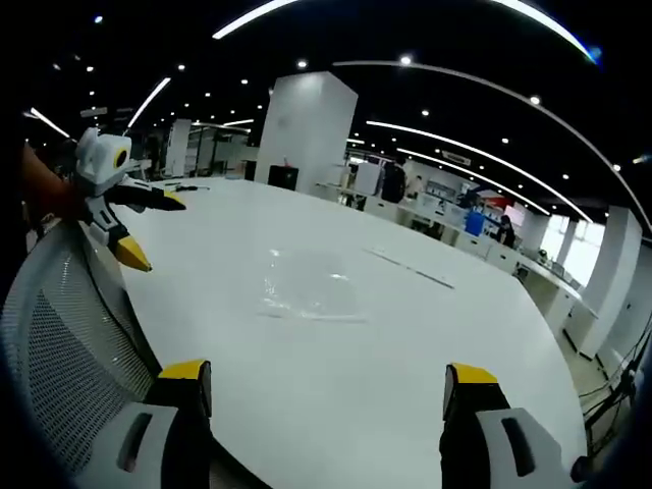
Please compare point <235, 327> and point <215, 139> and say which is nearer to the camera.
Answer:
Point <235, 327>.
In this picture, how far from the camera is point <293, 96>? (Unit: mm)
Answer:
2274 millimeters.
camera to point <436, 418> distance pls
(Unit: mm)
Answer:
175 millimeters.
I need the actual distance from point <240, 272> to point <425, 183>, not the on-screen one. (Unit: mm)
Answer:
6018 millimeters.
quick q: point <240, 272> farther from cam than point <425, 183>? Yes or no?
Answer:
No.
What's the distance to point <210, 354> from the camera position? (Unit: mm)
Answer:
204 millimeters.
What's the 3D distance point <293, 96> to point <235, 327>? (Unit: mm)
Answer:
3094 millimeters.
